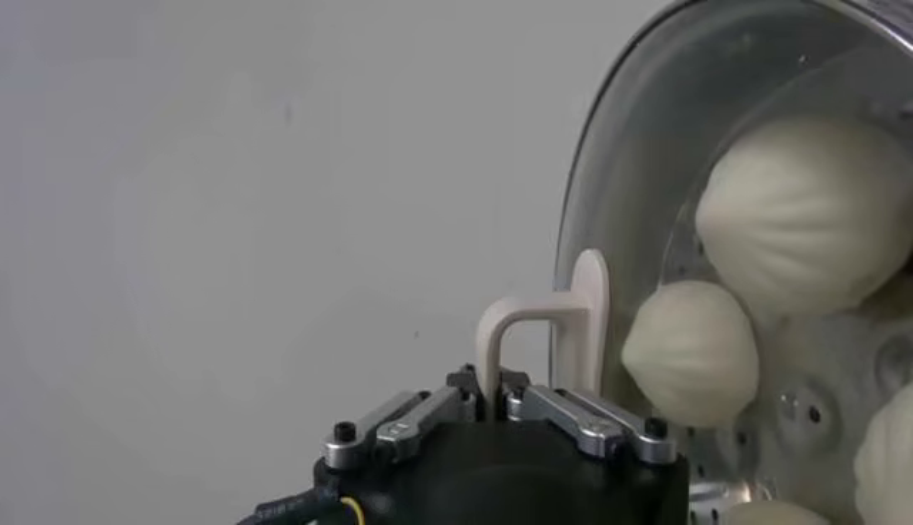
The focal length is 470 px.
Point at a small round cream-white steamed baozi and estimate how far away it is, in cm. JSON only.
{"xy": [689, 353], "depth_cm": 23.3}
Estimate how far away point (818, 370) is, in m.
0.193
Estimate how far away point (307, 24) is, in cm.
45.4
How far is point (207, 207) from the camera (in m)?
0.485
